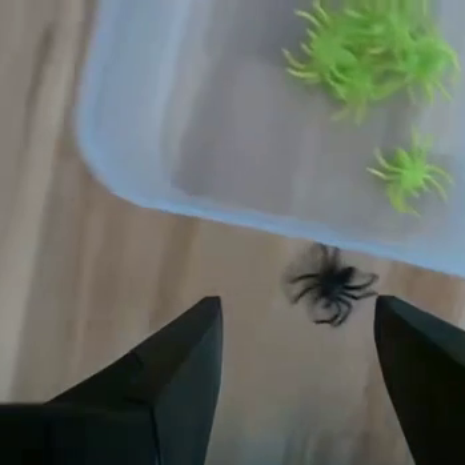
how far forward must the claw go to be level with the small black spider decoration
0.057 m
Horizontal alignment with the small black spider decoration requires moving which way, left or right?
right
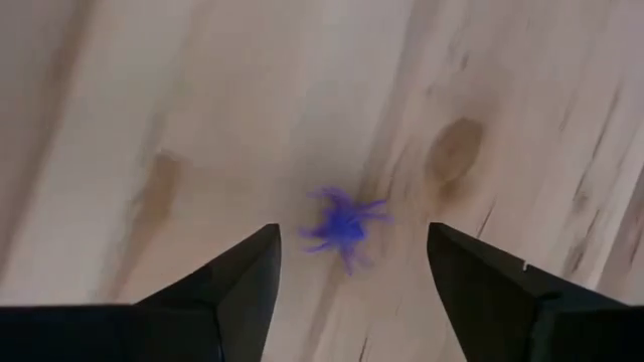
how far forward must the claw go to be level with the purple spider
0.016 m
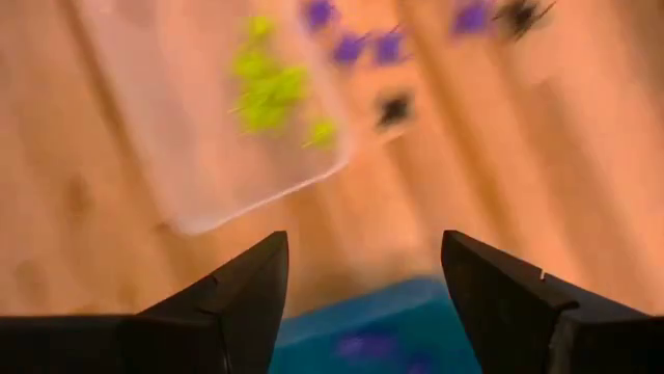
how far forward must the claw go to be level with the purple spider near column 349, row 48
0.166 m
